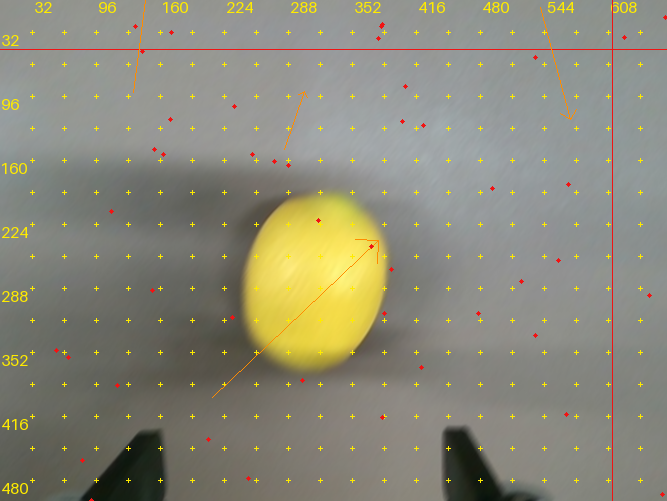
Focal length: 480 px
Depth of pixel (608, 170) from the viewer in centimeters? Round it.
24
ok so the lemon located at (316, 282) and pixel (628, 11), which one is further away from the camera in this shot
pixel (628, 11)
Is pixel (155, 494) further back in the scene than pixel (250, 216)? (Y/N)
N
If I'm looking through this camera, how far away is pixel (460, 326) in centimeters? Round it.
25
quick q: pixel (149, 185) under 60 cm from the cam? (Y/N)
Y
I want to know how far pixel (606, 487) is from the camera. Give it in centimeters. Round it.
27
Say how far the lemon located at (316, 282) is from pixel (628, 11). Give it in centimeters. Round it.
20
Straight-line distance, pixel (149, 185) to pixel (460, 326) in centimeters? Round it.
17
